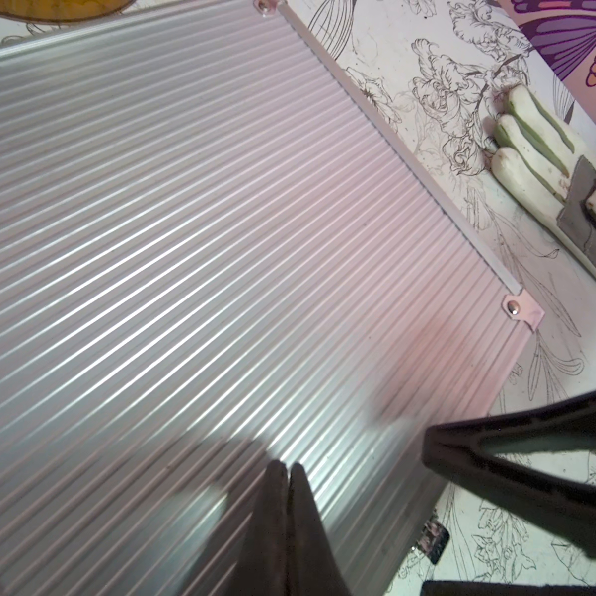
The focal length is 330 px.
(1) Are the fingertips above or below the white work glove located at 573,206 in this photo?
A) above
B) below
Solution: B) below
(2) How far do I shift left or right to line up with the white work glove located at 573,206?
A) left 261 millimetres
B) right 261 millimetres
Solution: B) right 261 millimetres
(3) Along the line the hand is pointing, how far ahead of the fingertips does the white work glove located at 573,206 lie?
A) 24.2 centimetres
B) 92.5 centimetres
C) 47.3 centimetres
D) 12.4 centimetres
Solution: A) 24.2 centimetres
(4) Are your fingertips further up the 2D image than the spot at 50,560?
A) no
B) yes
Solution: B) yes
